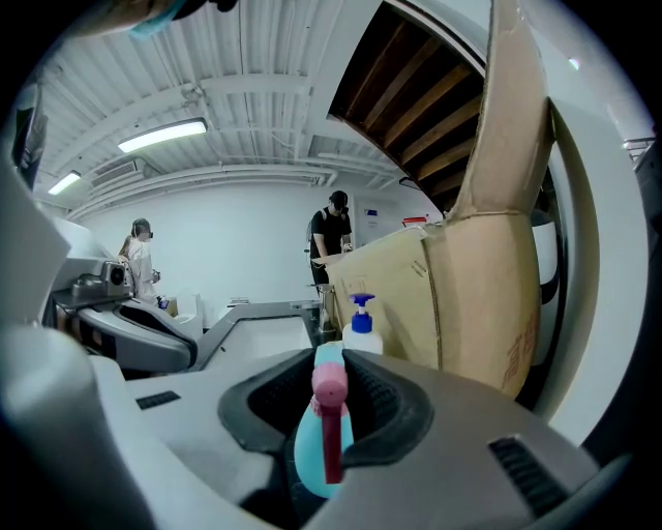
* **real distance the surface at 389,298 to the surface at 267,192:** 2.75 m
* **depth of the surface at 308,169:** 2.09 m
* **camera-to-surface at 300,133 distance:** 1.42 m
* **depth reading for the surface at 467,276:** 0.11 m
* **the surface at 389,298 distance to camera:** 0.20 m
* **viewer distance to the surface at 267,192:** 2.34 m
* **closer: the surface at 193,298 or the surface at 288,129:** The surface at 288,129
